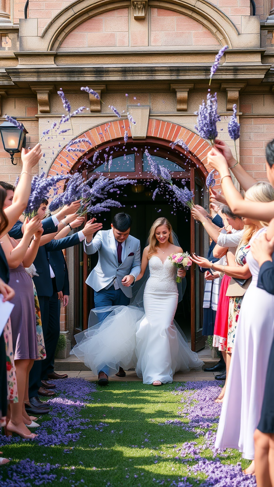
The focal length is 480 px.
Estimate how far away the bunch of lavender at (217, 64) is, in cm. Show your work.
Endpoints: (227, 45), (209, 85)
Real size ≈ 25.6 cm
Size in pixels = √((227 − 209)² + (85 − 45)²) = 44 px
Distance = focal length × real size / size in pixels = 480 × 25.6 / 44 = 279.3 cm
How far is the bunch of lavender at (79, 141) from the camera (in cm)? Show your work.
Endpoints: (65, 147), (91, 143)
Real size ≈ 21.2 cm
Size in pixels = √((91 − 65)² + (147 − 143)²) = 26 px
Distance = focal length × real size / size in pixels = 480 × 21.2 / 26 = 391.4 cm
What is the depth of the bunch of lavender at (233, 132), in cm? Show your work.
Endpoints: (236, 104), (236, 158)
Real size ≈ 33.4 cm
Size in pixels = 158 − 104 = 54 px
Distance = focal length × real size / size in pixels = 480 × 33.4 / 54 = 296.9 cm
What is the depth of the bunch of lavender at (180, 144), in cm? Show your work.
Endpoints: (169, 144), (189, 149)
Real size ≈ 15.8 cm
Size in pixels = √((189 − 169)² + (149 − 144)²) = 21 px
Distance = focal length × real size / size in pixels = 480 × 15.8 / 21 = 361.1 cm
